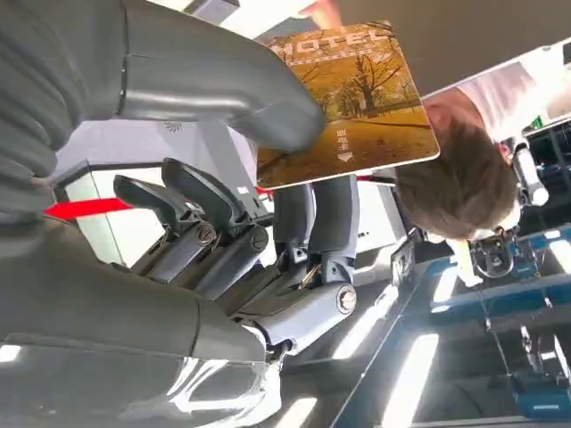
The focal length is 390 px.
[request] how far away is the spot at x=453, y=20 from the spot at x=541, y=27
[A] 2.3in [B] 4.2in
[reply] A
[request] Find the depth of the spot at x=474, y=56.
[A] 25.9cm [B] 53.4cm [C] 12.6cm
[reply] A
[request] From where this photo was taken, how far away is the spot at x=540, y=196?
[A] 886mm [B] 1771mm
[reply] B
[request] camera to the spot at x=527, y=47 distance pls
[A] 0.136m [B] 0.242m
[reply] B
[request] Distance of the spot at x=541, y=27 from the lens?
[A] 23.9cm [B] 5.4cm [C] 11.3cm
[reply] A
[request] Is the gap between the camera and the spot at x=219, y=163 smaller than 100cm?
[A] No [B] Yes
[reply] A
